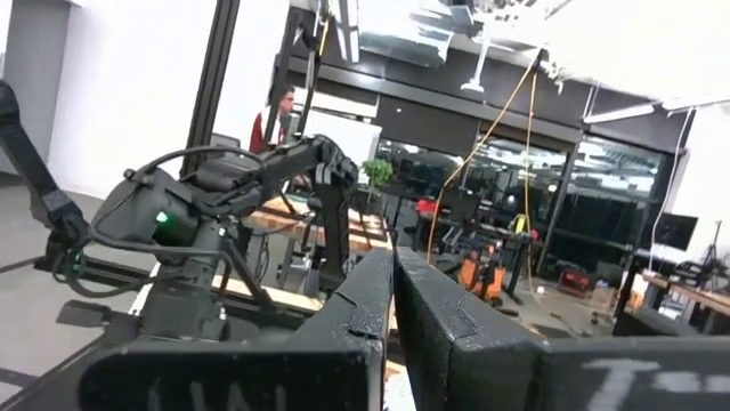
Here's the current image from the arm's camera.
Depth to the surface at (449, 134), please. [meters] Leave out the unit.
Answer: 4.469
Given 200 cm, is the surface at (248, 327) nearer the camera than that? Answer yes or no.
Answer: yes
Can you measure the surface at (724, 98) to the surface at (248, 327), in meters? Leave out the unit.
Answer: 4.888
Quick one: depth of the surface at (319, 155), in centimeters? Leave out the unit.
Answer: 57.1
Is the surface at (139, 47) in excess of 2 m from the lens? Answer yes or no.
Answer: yes
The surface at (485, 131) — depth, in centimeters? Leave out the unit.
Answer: 448.2
